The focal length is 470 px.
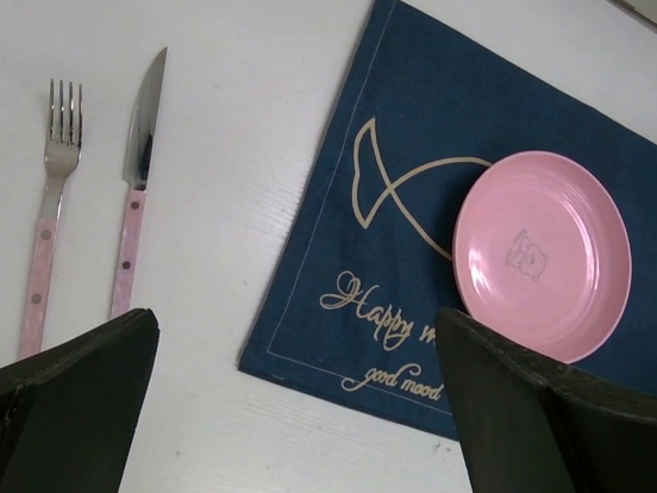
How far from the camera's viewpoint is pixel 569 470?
7.3 cm

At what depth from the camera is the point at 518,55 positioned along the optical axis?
1.590ft

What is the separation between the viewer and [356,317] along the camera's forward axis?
0.393m

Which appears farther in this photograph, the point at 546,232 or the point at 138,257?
the point at 546,232

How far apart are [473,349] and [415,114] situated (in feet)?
1.161

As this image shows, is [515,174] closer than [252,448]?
No

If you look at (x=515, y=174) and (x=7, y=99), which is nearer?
(x=7, y=99)

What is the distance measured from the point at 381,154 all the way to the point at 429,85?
0.286 feet

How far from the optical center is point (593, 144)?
1.640 ft

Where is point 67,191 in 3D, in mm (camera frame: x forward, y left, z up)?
(338, 193, 41)

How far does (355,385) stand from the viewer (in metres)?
0.385

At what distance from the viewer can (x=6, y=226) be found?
32.3 centimetres

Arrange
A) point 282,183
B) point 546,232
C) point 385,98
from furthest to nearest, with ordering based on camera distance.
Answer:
point 546,232
point 385,98
point 282,183

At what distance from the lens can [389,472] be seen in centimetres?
38.7

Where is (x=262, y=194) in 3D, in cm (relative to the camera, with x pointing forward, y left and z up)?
(38.4, 5.4, 4.2)

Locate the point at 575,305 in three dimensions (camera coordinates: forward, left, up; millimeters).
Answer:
(461, -243, -58)

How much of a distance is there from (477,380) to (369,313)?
0.930 ft

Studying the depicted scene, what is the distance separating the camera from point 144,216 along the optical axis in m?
0.353

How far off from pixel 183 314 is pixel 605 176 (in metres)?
0.446

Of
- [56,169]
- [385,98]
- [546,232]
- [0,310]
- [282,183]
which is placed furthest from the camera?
[546,232]

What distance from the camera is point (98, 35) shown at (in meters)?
0.360

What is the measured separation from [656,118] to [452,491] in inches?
18.10

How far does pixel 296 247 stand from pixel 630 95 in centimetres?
41.9
